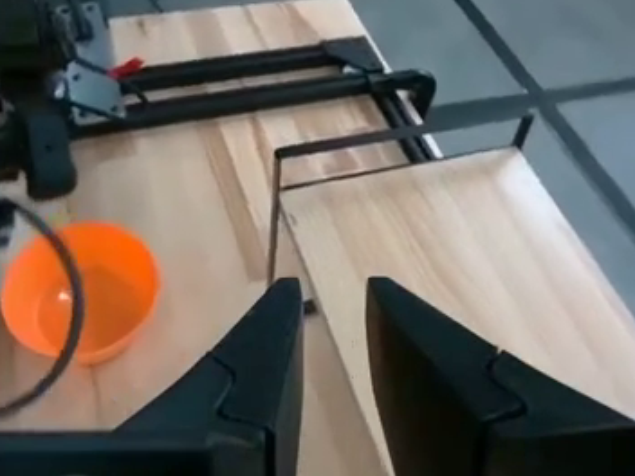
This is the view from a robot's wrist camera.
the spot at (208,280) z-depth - 52.1 cm
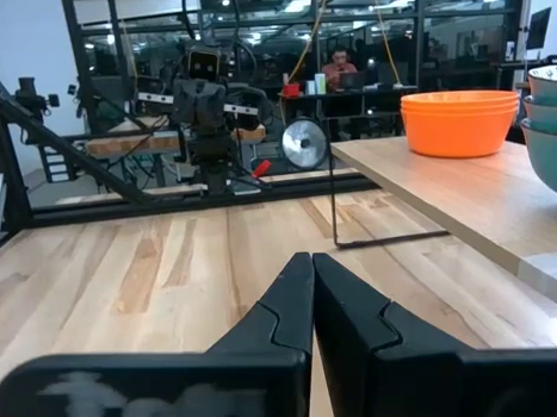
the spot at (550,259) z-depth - 19.3 cm
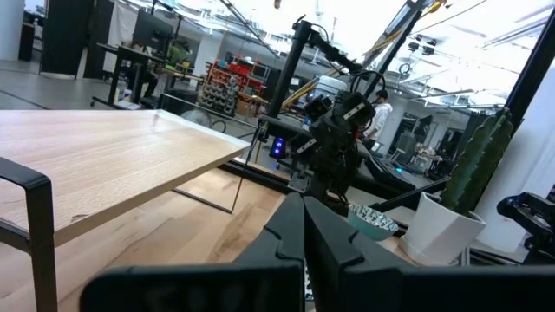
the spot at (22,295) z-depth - 24.5 cm
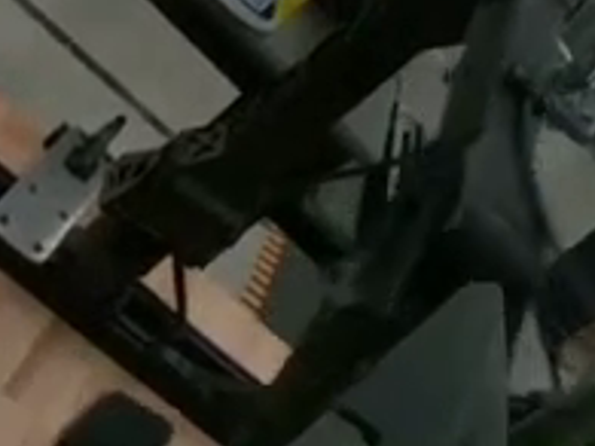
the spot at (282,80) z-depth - 68.9 cm
